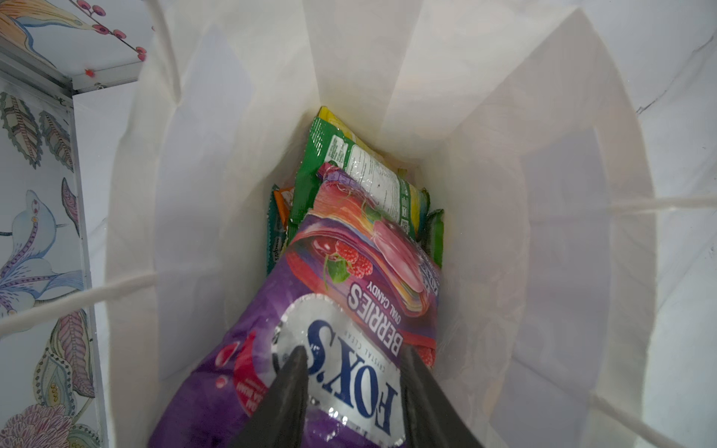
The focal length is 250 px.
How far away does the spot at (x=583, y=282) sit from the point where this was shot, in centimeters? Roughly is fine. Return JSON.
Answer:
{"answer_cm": 11}
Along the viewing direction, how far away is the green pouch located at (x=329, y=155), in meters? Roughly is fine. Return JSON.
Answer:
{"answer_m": 0.21}
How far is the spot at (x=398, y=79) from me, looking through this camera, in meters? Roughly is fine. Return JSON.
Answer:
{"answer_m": 0.14}
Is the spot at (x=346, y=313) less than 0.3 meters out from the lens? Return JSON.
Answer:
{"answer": true}
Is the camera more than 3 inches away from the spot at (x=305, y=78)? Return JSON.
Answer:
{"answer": true}
